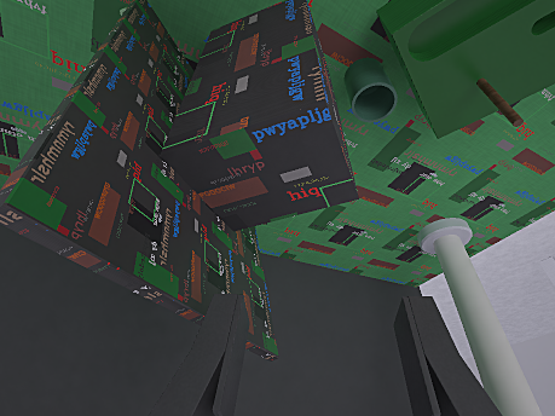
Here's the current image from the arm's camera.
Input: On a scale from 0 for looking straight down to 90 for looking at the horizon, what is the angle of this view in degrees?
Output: Around 52°
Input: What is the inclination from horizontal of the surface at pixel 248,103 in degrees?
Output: Around 90°
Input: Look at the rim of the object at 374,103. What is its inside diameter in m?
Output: Around 0.04 meters
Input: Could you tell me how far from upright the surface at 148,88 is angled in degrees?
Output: Around 12°
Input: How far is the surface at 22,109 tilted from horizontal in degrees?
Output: Around 0°
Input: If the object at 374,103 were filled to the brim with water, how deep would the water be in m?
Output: Around 0.05 meters
